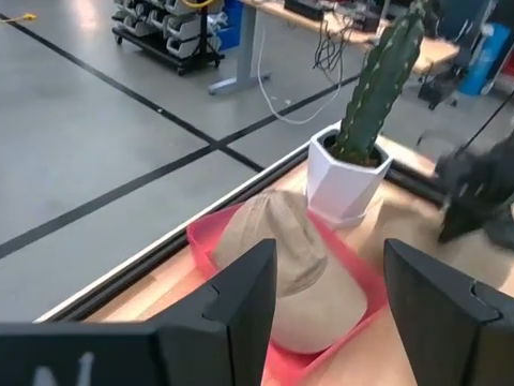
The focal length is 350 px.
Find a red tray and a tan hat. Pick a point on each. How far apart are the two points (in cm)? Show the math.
Red tray: at (289, 366), depth ~ 42.9 cm
Tan hat: at (320, 295), depth ~ 42.3 cm
Gap in the image plane ~ 9.8 cm
Depth gap = 42.9 - 42.3 = 0.6 cm
Total distance = sqrt(gap in the image plane**2 + depth gap**2) = sqrt(9.8**2 + 0.6**2) = 9.8 cm
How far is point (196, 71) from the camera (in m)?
3.33
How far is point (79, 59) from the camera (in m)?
3.08
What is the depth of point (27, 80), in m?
2.63
